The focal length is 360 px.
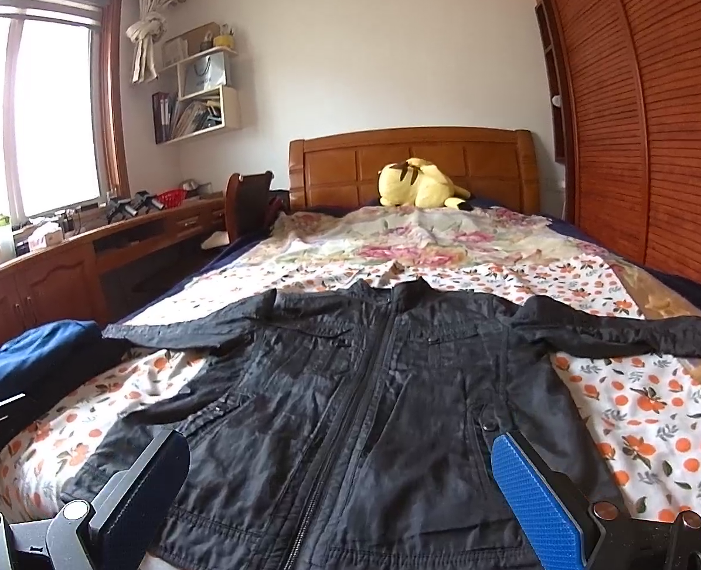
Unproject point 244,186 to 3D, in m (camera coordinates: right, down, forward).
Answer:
(-0.450, -0.432, 1.478)

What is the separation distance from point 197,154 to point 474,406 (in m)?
2.42

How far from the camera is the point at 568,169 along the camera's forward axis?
1.46 metres

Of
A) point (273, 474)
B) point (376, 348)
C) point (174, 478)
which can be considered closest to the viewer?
point (174, 478)

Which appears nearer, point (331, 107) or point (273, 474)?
point (273, 474)

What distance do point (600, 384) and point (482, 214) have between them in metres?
1.32

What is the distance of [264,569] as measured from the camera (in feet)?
0.61

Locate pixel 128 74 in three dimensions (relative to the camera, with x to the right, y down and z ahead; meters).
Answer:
(-1.311, -1.337, 1.611)

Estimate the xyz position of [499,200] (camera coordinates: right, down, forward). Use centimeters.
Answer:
(81.8, -48.6, 185.3)

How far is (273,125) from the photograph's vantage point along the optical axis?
2.08m

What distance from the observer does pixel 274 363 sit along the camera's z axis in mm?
504

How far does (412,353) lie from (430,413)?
157mm

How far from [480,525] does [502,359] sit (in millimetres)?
279

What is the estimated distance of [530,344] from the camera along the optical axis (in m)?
0.47

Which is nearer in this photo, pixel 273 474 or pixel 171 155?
pixel 273 474

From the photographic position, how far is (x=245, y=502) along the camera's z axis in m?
0.24

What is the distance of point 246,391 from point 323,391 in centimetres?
10.6

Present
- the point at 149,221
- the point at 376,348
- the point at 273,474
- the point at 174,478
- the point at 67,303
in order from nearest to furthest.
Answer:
the point at 174,478
the point at 273,474
the point at 376,348
the point at 67,303
the point at 149,221

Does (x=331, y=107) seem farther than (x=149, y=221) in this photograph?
Yes

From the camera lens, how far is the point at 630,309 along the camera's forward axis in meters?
0.54

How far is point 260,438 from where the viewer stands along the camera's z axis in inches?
12.23

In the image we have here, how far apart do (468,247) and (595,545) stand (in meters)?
1.17

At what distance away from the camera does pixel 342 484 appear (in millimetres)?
263
